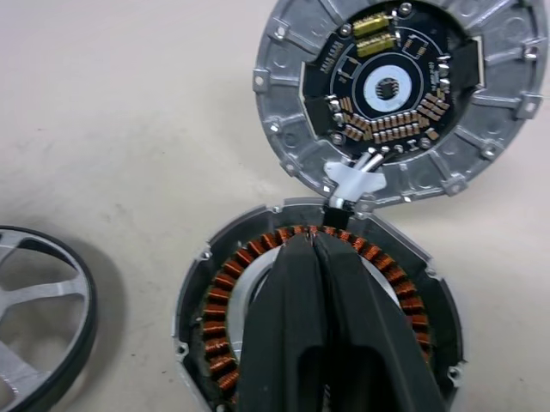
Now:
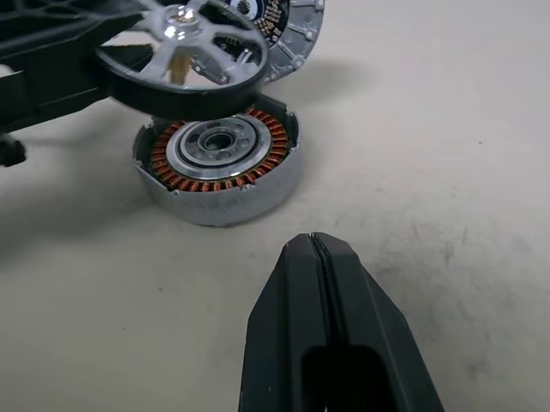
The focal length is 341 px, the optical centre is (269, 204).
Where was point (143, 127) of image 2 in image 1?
[193, 256]
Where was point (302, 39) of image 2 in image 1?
[469, 153]
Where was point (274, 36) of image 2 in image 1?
[425, 139]
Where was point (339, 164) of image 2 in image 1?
[491, 358]
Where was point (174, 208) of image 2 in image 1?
out of view
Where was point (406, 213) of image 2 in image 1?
out of view
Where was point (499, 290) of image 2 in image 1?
out of view
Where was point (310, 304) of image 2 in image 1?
on the gripper
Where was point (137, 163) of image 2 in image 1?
[178, 341]
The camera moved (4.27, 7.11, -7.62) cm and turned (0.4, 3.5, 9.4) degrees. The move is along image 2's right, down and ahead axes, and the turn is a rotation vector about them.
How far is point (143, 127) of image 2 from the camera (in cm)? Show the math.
In image 1: (193, 256)
Lens distortion: small
Without the rotation = (193, 256) rotated by (-0.4, -3.5, -9.4) degrees = (181, 273)
Disparity in y = 273 - 127 = 146 px
Pixels from centre = 273 - 204 = 69 px
Depth = (focal length · move down - pixels from centre · move ahead) / disparity = (341 · 7.11 - 69 · (-7.62)) / 146 = (2424.51 - (-525.78)) / 146 = 2950.29 / 146 = 20.2 cm
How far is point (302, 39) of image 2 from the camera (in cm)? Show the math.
In image 1: (469, 153)
Lens distortion: small
Without the rotation = (469, 153) rotated by (-0.4, -3.5, -9.4) degrees = (431, 128)
Disparity in x = 431 - 302 = 129 px
Pixels from centre = 431 - 269 = 162 px
Depth = (focal length · move right - pixels from centre · move ahead) / disparity = (341 · 4.27 - 162 · (-7.62)) / 129 = (1456.07 - (-1234.44)) / 129 = 2690.51 / 129 = 20.9 cm
